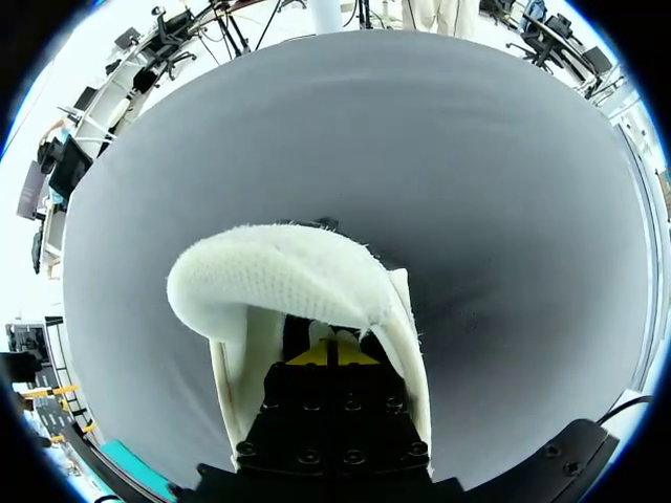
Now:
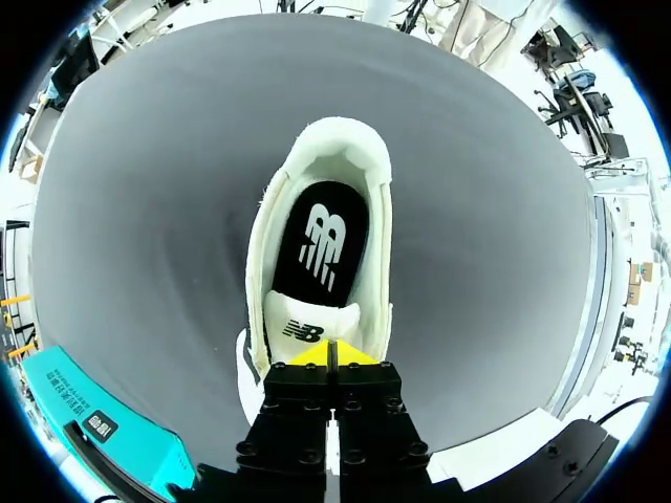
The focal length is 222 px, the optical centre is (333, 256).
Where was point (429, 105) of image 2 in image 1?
[426, 99]
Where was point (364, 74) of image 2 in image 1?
[331, 94]
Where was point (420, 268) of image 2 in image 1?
[486, 333]
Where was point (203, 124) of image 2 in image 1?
[172, 226]
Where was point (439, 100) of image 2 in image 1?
[435, 88]
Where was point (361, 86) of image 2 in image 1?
[332, 110]
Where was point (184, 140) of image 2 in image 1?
[160, 251]
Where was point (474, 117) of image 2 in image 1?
[482, 94]
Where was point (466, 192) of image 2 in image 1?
[515, 201]
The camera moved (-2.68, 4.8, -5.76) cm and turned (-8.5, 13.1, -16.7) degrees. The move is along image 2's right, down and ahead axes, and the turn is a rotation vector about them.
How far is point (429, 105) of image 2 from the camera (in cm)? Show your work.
In image 1: (426, 99)
Lens distortion: too large to triangulate
Depth ≈ 20.9 cm
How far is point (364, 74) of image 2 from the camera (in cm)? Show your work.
In image 1: (331, 94)
Lens distortion: too large to triangulate
Depth ≈ 19.9 cm
